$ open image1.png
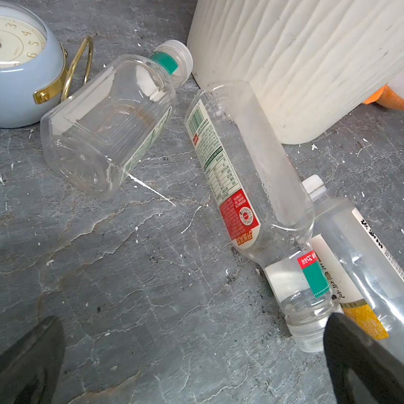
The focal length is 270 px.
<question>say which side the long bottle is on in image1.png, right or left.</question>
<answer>Right</answer>
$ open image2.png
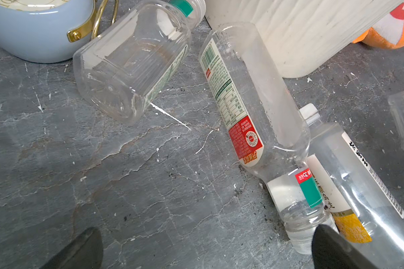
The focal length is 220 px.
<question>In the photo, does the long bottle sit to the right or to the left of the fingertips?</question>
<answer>Right</answer>
